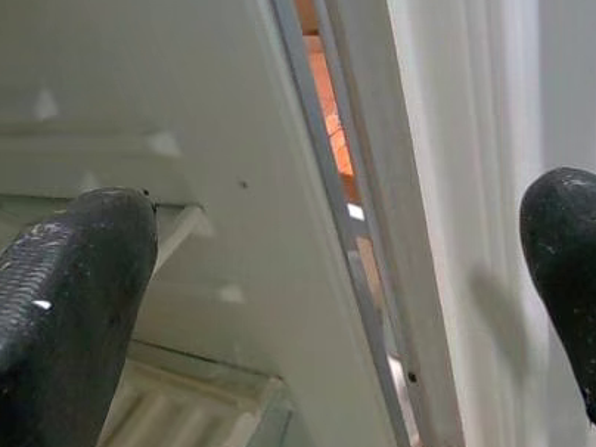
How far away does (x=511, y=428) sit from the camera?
13.71 inches

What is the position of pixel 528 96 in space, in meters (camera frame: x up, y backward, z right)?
(0.041, -0.190, 0.074)

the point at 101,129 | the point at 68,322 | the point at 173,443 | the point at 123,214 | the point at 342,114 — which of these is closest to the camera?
the point at 68,322

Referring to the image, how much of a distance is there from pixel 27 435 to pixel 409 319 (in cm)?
34.0

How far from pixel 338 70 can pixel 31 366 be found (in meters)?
0.241

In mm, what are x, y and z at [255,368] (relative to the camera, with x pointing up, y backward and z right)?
(-116, -492, -34)

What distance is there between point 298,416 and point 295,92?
314mm

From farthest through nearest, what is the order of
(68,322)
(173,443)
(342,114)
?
(173,443), (342,114), (68,322)

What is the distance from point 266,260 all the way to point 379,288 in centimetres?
7.6

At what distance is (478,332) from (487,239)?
0.282ft

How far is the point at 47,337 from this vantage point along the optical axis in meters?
0.064

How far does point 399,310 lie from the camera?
385 millimetres

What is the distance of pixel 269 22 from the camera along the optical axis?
0.275m

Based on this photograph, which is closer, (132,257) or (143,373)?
(132,257)

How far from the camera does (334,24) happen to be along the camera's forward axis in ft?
0.870

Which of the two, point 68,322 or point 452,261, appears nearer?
point 68,322

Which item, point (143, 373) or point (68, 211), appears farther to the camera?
point (143, 373)

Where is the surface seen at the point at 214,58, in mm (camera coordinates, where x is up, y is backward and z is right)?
(84, -300, -42)

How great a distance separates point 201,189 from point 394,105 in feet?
0.466

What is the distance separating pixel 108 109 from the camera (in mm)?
354

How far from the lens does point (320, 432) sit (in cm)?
52.8

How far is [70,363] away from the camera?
7.0 cm

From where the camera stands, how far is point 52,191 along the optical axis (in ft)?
1.412
